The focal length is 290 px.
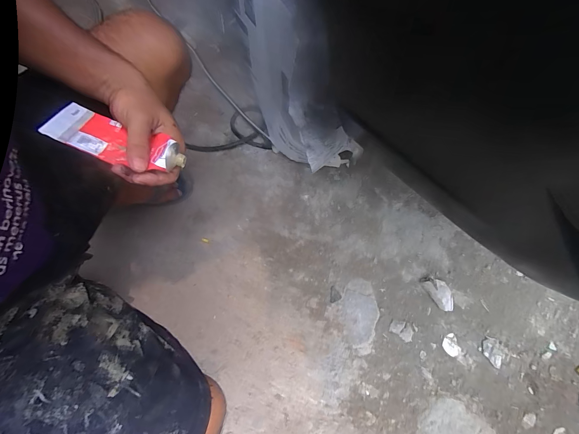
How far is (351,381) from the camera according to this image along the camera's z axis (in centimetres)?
63.1

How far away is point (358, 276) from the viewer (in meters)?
0.740

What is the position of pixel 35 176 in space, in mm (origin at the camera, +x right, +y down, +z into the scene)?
(-391, -63, 450)

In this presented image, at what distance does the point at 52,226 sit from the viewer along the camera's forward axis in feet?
1.448

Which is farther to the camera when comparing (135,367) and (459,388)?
(459,388)

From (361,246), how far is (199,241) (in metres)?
0.439

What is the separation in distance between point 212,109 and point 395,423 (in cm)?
105.4

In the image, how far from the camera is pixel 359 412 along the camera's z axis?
0.604 m

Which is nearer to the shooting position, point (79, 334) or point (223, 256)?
point (79, 334)

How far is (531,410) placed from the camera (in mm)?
606

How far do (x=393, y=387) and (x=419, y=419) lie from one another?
0.073 m

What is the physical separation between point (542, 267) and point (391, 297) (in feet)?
1.263

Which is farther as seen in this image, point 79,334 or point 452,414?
point 452,414

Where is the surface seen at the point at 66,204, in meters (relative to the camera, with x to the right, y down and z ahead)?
(-0.357, -0.020, 0.468)

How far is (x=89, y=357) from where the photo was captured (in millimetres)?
343

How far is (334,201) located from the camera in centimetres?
86.5

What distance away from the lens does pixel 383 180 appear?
2.941ft

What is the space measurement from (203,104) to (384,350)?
38.46 inches

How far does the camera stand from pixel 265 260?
768 mm

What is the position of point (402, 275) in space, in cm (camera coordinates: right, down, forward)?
(29.0, 15.0, 74.6)

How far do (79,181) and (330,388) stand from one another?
628 mm

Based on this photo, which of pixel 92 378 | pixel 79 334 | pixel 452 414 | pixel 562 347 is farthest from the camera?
pixel 562 347

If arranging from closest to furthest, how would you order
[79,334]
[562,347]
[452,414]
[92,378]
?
[92,378], [79,334], [452,414], [562,347]
